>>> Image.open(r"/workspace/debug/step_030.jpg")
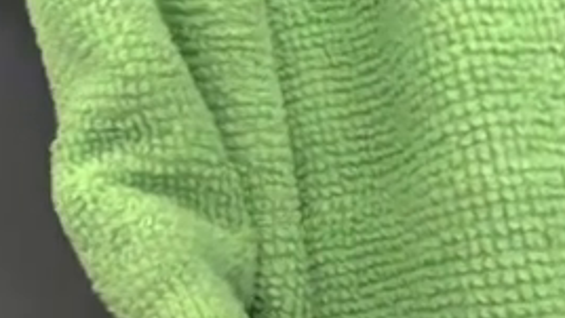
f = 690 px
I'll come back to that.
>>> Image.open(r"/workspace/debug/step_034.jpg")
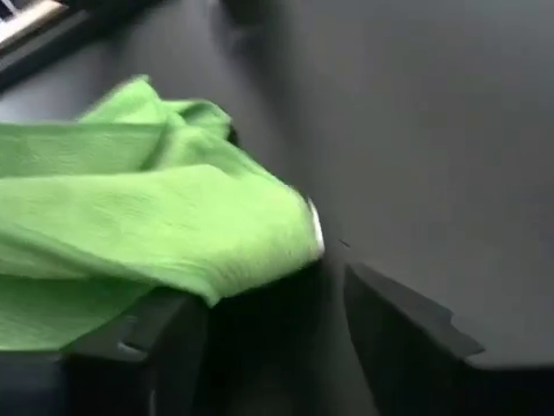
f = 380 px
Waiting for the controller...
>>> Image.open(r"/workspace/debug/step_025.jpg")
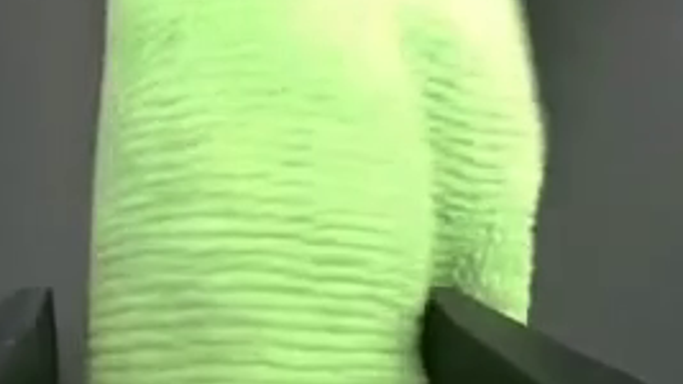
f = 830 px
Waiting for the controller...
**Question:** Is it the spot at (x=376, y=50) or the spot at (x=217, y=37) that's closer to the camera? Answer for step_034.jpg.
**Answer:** The spot at (x=376, y=50)

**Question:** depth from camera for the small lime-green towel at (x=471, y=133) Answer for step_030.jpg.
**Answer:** ~0.107 metres

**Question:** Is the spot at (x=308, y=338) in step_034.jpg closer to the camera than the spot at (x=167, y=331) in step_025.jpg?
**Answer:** No

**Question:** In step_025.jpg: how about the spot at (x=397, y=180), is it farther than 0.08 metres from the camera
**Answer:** Yes

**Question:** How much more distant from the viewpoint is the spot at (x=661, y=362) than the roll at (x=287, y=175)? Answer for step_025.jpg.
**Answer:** ~0.051 metres

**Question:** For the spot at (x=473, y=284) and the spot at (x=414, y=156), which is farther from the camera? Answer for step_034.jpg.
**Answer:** The spot at (x=414, y=156)

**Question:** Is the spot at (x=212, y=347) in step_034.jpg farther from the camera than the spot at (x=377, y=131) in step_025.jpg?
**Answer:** Yes

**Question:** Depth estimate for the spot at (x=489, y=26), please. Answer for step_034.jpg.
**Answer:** ~0.223 metres

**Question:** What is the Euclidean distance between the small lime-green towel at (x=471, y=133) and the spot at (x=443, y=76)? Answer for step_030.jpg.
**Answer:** ~0.010 metres

